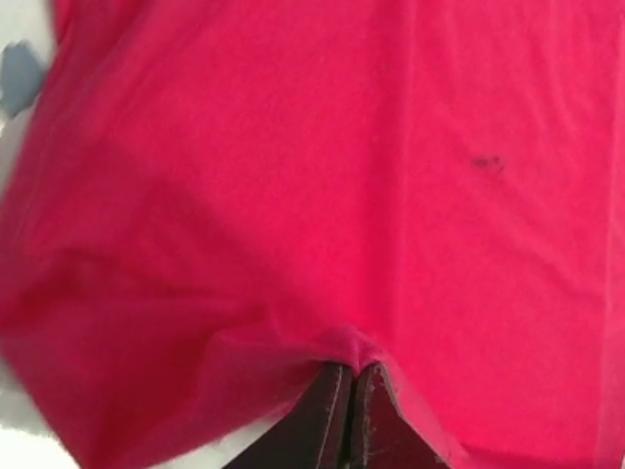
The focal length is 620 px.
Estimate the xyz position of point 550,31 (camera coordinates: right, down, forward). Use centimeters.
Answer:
(14.8, -12.6, 37.7)

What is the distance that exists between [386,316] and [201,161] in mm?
124

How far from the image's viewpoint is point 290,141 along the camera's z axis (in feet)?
0.835

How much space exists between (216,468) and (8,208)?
127mm

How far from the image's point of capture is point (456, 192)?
0.332 metres

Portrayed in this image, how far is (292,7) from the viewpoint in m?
0.247

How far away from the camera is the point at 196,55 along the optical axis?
8.76 inches

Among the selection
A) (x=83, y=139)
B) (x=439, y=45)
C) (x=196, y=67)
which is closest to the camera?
(x=83, y=139)

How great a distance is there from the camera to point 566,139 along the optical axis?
0.409 m

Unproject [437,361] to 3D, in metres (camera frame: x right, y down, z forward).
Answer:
(0.070, 0.071, 0.340)

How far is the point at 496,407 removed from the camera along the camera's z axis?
1.279ft

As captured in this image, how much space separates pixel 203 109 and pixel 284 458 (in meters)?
0.163

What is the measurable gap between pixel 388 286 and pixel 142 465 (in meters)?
0.138

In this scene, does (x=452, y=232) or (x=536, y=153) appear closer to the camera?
(x=452, y=232)

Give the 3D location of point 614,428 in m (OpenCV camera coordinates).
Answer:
(0.280, 0.180, 0.537)

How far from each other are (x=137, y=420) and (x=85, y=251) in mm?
59

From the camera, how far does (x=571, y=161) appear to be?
41.6 centimetres

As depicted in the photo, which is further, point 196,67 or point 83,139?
point 196,67

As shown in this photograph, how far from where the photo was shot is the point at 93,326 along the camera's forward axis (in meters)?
0.208

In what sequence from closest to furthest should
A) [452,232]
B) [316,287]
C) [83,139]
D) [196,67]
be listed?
[83,139]
[196,67]
[316,287]
[452,232]

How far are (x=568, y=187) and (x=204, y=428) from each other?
0.314 meters

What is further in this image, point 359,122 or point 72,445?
point 359,122

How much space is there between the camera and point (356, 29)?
0.880 ft
